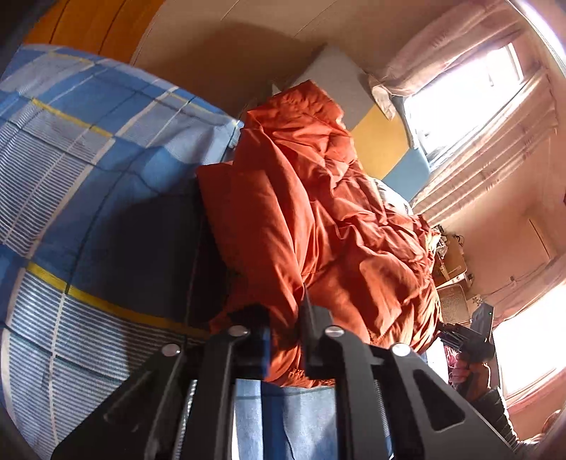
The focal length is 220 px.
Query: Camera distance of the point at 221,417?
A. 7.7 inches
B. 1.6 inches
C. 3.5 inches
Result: B. 1.6 inches
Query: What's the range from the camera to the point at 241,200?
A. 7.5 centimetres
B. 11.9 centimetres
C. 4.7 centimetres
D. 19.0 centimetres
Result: B. 11.9 centimetres
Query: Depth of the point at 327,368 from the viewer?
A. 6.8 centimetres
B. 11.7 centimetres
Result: A. 6.8 centimetres
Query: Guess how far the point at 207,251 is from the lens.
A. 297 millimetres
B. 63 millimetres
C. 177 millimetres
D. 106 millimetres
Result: C. 177 millimetres
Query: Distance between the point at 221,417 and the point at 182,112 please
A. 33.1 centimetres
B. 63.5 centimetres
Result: A. 33.1 centimetres
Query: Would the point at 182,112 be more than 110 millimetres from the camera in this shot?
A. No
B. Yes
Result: B. Yes
